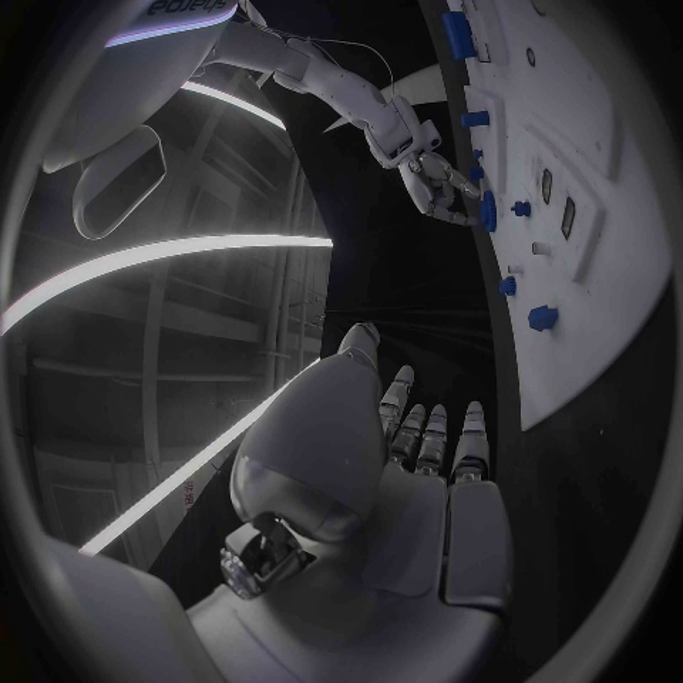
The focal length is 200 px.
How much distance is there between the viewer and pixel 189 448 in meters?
1.75

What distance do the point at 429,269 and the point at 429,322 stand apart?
11.69 inches

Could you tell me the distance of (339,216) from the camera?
4.902 feet

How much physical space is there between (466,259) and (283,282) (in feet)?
6.33

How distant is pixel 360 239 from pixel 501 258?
1.39m

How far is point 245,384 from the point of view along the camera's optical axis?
2.31m

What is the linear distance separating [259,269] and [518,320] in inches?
102.87

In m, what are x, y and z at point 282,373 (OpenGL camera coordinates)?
(-0.675, -0.265, -2.057)

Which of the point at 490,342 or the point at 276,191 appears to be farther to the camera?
the point at 276,191

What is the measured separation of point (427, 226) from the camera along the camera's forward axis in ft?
3.76

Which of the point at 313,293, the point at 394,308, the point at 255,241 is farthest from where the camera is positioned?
the point at 313,293

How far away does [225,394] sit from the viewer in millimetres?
2122

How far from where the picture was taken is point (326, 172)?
4.101 ft

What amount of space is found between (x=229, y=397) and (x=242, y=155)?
8.457 ft

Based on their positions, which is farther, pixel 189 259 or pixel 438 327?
pixel 189 259

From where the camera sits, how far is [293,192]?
2473mm

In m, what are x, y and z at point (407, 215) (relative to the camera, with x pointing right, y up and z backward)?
(0.447, 0.724, -1.237)

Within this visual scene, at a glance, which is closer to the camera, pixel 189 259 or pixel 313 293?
pixel 189 259

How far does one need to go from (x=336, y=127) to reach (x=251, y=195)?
1749 mm

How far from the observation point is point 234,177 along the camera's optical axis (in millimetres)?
1940

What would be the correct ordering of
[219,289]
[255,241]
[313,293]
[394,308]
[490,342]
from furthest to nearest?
[313,293]
[219,289]
[255,241]
[394,308]
[490,342]

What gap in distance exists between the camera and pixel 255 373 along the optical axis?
2.33 meters

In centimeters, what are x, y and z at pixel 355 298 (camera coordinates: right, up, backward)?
(7.1, 24.7, -133.1)
